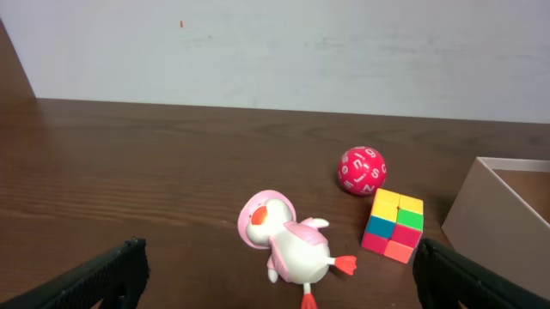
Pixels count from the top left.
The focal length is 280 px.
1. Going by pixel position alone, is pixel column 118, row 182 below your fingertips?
No.
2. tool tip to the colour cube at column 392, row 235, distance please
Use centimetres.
It measures 22.1 cm.
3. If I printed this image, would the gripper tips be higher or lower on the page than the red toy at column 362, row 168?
The gripper tips are lower in the image.
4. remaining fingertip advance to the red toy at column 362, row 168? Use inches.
Close to 9.1 in.
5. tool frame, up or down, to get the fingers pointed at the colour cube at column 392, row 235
For pointing at the colour cube at column 392, row 235, the required vertical shift in gripper coordinates is down.
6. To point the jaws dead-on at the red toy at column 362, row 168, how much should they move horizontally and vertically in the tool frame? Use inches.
The alignment correction needed for the red toy at column 362, row 168 in the gripper's frame is 4.1 in to the right and 3.7 in down.
